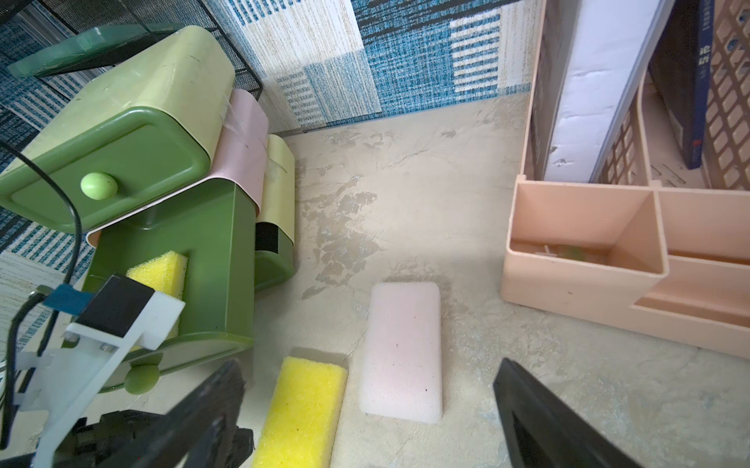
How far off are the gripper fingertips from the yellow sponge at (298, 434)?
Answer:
I estimate 0.201 m.
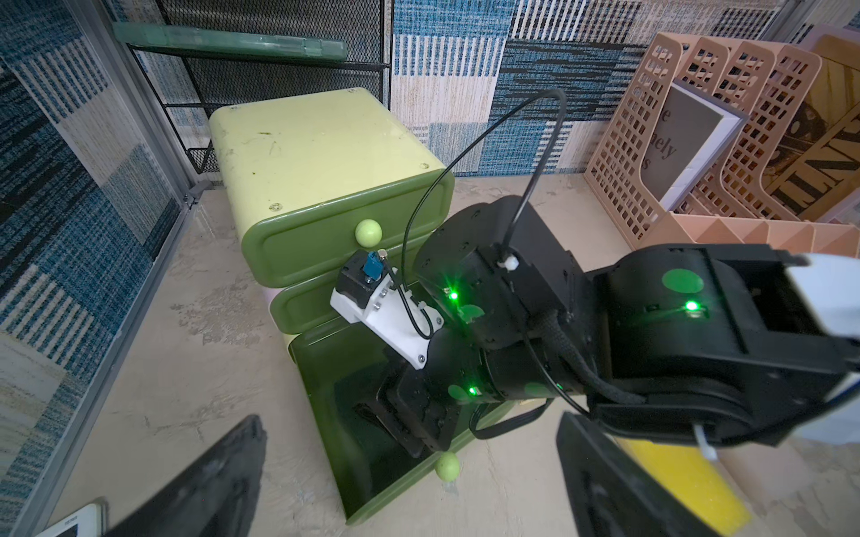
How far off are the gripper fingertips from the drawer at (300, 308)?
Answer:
I estimate 0.253 m.
